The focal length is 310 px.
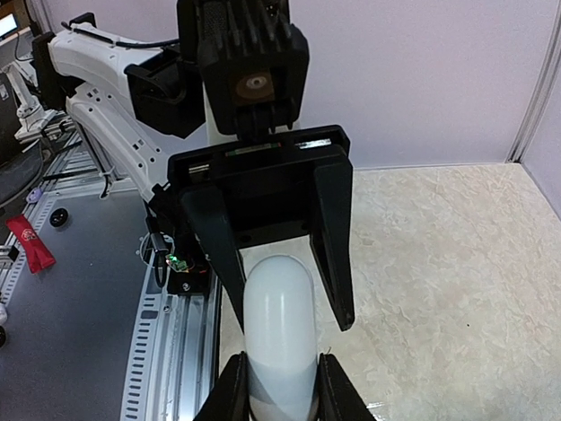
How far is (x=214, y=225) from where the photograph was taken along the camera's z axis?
138 mm

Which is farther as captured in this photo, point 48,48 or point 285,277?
point 48,48

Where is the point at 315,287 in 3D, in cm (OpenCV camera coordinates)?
(5.2, 11.4, 44.1)

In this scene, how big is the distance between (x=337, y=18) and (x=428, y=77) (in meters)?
0.216

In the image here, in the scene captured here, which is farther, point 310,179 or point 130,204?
point 130,204

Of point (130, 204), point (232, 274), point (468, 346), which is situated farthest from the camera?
point (130, 204)

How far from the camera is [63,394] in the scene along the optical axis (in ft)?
1.076

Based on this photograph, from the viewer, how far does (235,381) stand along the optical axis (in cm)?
7.4

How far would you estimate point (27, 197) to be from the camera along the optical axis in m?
0.636

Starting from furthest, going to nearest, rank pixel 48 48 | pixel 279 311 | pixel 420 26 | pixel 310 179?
pixel 420 26 → pixel 48 48 → pixel 310 179 → pixel 279 311

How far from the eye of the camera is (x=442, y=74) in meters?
0.500

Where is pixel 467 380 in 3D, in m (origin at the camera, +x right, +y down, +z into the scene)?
(0.253, 0.229, 0.317)

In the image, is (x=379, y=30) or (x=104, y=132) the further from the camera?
(x=379, y=30)

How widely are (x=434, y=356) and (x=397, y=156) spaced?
1.446ft

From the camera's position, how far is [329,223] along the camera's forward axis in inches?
5.55

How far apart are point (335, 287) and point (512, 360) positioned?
0.401 metres

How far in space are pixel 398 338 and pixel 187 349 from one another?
0.295 m

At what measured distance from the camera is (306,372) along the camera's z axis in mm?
82

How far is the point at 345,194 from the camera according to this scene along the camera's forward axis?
0.146 metres

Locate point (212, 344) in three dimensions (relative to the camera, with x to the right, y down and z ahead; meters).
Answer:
(-0.095, 0.186, 0.392)

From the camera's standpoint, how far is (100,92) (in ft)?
1.141

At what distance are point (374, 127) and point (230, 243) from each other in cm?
53.6

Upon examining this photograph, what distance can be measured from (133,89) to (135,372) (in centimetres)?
36.8
